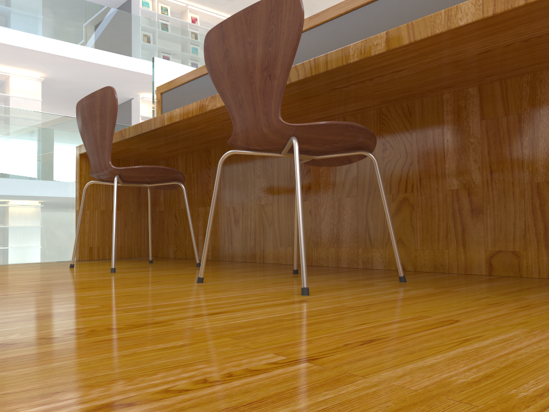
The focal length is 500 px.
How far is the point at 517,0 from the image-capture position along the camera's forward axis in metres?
0.96

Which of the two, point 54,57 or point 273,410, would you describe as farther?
point 54,57

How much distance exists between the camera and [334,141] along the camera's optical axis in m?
1.26

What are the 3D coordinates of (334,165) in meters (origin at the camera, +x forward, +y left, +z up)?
(1.49, -0.18, 0.12)

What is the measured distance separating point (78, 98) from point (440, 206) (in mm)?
9404

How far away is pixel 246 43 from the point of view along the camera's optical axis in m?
1.24

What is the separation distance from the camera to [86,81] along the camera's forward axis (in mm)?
8628

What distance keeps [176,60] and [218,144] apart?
22.6 ft

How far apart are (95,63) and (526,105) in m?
7.48

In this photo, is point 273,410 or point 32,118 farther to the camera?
point 32,118

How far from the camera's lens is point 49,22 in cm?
741

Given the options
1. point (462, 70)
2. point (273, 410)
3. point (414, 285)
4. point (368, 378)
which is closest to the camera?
point (273, 410)

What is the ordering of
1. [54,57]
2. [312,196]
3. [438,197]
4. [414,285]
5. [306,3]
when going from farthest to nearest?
[306,3]
[54,57]
[312,196]
[438,197]
[414,285]

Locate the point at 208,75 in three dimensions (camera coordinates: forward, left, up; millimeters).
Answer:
(2652, 346, 682)

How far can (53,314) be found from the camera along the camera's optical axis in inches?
34.2

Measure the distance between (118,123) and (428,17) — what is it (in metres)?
9.82

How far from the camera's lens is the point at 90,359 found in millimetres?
548

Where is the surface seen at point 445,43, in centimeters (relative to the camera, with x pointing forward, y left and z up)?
(114, -39, 37)

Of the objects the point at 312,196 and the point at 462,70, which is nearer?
the point at 462,70

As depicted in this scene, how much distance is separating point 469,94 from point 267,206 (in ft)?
3.23

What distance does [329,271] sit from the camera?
1.68m

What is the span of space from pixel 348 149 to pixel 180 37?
26.9 ft

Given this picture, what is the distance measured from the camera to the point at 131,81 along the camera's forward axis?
8692mm
